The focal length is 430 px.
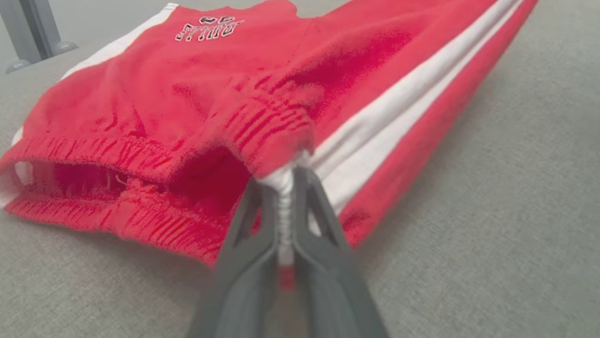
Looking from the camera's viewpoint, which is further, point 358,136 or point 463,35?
point 463,35

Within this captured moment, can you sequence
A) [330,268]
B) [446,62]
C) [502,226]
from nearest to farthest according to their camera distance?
[330,268]
[446,62]
[502,226]

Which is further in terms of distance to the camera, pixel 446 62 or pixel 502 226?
pixel 502 226

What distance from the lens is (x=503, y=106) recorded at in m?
0.295

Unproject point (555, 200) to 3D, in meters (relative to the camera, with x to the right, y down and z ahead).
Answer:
(0.142, 0.018, 0.239)

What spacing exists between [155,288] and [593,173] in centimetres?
25.5

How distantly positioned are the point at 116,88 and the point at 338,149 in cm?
12.9

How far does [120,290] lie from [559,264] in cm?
20.4

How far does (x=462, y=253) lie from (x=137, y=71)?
18.0 centimetres

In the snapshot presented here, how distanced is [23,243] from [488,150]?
10.07 inches

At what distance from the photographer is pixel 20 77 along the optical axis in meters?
0.332

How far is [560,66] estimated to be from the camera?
349 millimetres

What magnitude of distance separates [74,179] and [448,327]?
0.178 m

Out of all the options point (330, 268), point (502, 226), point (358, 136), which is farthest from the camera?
point (502, 226)

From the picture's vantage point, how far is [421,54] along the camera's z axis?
14.5 cm

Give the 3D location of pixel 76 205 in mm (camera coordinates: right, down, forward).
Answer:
(-102, 16, 193)

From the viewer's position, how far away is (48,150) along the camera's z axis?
0.182 meters

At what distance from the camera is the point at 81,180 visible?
0.195 m

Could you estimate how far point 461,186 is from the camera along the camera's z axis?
23.7cm

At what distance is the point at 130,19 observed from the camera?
723mm

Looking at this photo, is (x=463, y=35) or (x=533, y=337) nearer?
(x=463, y=35)

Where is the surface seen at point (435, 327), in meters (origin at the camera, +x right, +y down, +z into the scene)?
(0.056, 0.065, 0.180)

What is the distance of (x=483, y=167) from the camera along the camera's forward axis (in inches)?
9.82
